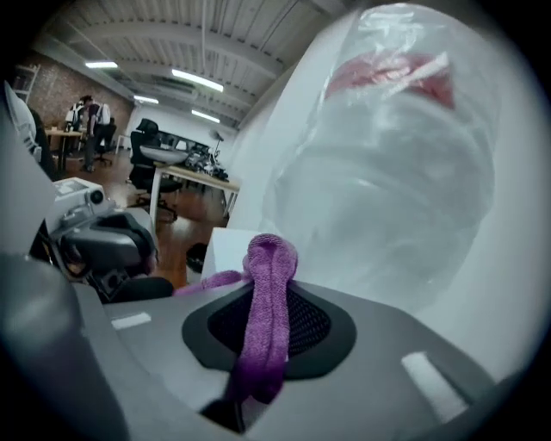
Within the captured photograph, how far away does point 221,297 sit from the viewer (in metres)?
0.07

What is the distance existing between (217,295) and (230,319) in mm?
17

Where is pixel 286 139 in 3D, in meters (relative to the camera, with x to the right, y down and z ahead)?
(0.053, -0.308, 0.477)

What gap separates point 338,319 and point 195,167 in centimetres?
145.6

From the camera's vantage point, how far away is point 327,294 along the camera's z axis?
75mm

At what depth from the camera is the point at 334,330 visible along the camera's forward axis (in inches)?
1.66

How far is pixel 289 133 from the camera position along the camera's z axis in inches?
18.39

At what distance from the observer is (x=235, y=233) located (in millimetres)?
221

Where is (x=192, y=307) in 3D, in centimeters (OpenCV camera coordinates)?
(-4.3, 4.9, 5.5)

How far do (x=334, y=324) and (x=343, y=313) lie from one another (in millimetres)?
12

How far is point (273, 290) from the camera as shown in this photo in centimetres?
8.5

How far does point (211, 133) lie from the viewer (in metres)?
1.32

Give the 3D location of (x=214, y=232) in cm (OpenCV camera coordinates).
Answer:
(-10.0, 2.8, 21.1)

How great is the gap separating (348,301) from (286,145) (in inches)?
20.52

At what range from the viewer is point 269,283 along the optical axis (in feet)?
0.29

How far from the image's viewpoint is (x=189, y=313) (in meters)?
0.05
